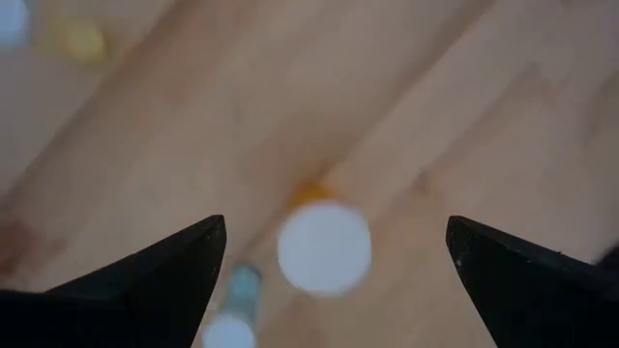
EE-frame vertical error the orange white-capped bottle near (324,246) = Down: 30 millimeters
side offset from the fingertips to the orange white-capped bottle near (324,246) = Left: 4 millimeters
approach-axis distance from fingertips to the orange white-capped bottle near (324,246) = 38 millimeters
